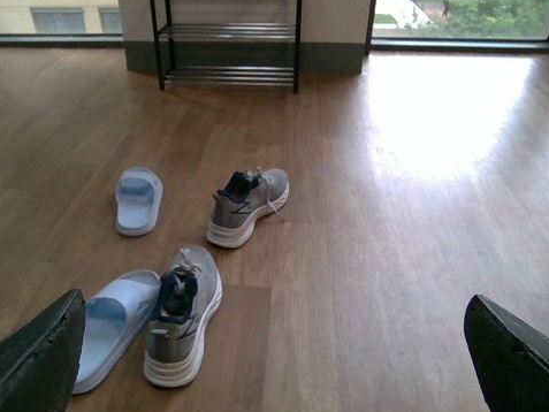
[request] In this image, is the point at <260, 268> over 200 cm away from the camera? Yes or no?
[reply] No.
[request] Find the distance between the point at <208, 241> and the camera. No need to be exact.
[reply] 91 cm.
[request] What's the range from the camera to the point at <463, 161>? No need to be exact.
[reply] 124 cm.
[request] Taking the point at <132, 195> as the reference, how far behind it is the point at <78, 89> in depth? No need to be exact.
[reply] 68 cm.
